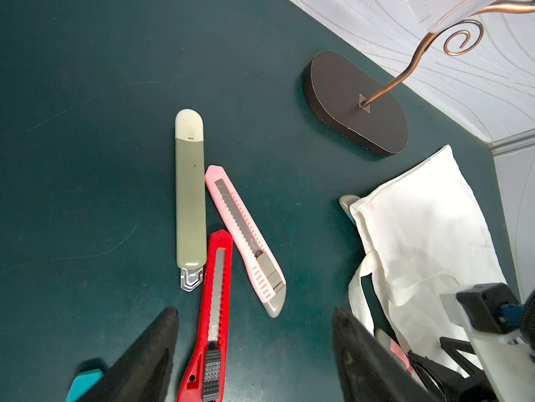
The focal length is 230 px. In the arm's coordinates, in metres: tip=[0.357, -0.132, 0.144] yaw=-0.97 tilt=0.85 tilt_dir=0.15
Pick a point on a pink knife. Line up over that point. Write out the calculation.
Pink knife: at (243, 229)
Going straight down, the gripper lands at: (193, 292)
Gap right in the image ~ 0.046 m
Gap up in the image ~ 0.055 m
Image right, in the arm's axes = (cos(yaw), sin(yaw)) = (cos(-0.97), sin(-0.97)) = (0.565, -0.825)
Image up, in the arm's axes = (-sin(yaw), cos(yaw)) = (0.825, 0.565)
Move = gap right * image right + gap up * image up = 0.046 * (0.565, -0.825) + 0.055 * (0.825, 0.565) = (0.071, -0.007) m
Target = tip + move = (0.357, -0.132) + (0.071, -0.007) = (0.428, -0.139) m
Length of the move = sqrt(0.071**2 + (-0.007)**2) = 0.071 m
Lined up already (within 0.02 m)? 0.071 >= 0.02, so no
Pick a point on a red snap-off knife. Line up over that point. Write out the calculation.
Red snap-off knife: at (215, 303)
Going straight down, the gripper lands at: (193, 292)
Gap right in the image ~ 0.020 m
Gap up in the image ~ -0.009 m
Image right, in the arm's axes = (cos(yaw), sin(yaw)) = (cos(-0.97), sin(-0.97)) = (0.565, -0.825)
Image up, in the arm's axes = (-sin(yaw), cos(yaw)) = (0.825, 0.565)
Move = gap right * image right + gap up * image up = 0.020 * (0.565, -0.825) + (-0.009) * (0.825, 0.565) = (0.004, -0.022) m
Target = tip + move = (0.357, -0.132) + (0.004, -0.022) = (0.361, -0.154) m
Length of the move = sqrt(0.004**2 + (-0.022)**2) = 0.022 m
Lined up already (within 0.02 m)? 0.022 >= 0.02, so no
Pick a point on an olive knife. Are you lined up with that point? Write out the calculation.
Olive knife: at (190, 201)
Going straight down, the gripper lands at: (193, 292)
Gap right in the image ~ -0.010 m
Gap up in the image ~ 0.077 m
Image right, in the arm's axes = (cos(yaw), sin(yaw)) = (cos(-0.97), sin(-0.97)) = (0.565, -0.825)
Image up, in the arm's axes = (-sin(yaw), cos(yaw)) = (0.825, 0.565)
Move = gap right * image right + gap up * image up = -0.010 * (0.565, -0.825) + 0.077 * (0.825, 0.565) = (0.058, 0.052) m
Target = tip + move = (0.357, -0.132) + (0.058, 0.052) = (0.415, -0.080) m
Length of the move = sqrt(0.058**2 + 0.052**2) = 0.078 m
Lined up (within 0.02 m)? 0.078 >= 0.02, so no
